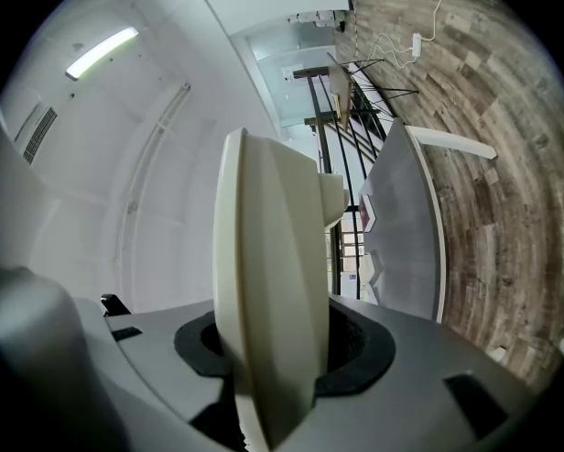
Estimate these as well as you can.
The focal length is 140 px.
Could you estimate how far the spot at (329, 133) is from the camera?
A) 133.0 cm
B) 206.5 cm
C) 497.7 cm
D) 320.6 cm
D
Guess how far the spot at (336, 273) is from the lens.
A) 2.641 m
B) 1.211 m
B
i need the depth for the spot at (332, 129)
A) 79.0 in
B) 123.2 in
B
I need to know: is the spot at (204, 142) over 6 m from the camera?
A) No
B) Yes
A
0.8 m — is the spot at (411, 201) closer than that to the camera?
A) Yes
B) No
A
